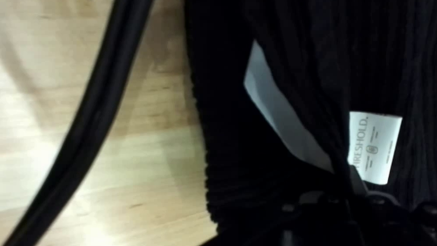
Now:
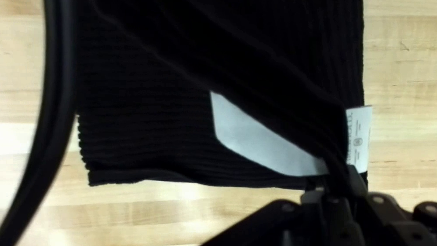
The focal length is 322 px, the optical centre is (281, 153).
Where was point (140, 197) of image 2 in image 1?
hidden
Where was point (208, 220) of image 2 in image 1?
hidden
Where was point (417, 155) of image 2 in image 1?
out of view
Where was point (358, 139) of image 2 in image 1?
moved
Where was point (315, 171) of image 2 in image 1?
moved
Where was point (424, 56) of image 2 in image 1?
out of view
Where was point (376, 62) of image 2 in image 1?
out of view
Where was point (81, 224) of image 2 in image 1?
out of view
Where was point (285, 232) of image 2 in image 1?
on the gripper
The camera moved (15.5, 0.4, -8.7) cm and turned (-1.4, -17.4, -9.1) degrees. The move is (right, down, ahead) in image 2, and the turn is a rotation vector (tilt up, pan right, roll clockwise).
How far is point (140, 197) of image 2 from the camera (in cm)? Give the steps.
Same point in image 1: hidden, so can't triangulate
Depth ≈ 29.5 cm
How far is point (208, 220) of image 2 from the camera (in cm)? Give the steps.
Same point in image 1: hidden, so can't triangulate
Depth ≈ 31.4 cm
